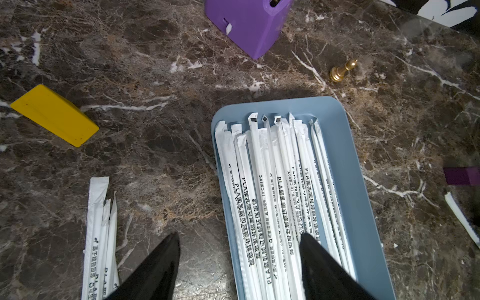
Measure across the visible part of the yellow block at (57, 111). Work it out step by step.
Actual size ≈ 3.3 cm
Endpoints: (47, 129), (66, 99)
Size in the image = √((66 - 47)² + (129 - 99)²) = 36 px
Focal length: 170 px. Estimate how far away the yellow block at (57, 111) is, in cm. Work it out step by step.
Distance = focal length × actual size / size in the image = 170 × 3.3 / 36 = 15.6 cm
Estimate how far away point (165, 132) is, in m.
0.210
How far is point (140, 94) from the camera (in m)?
0.211
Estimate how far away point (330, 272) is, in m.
0.066
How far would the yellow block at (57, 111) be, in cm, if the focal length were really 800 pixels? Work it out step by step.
Distance = focal length × actual size / size in the image = 800 × 3.3 / 36 = 73.3 cm
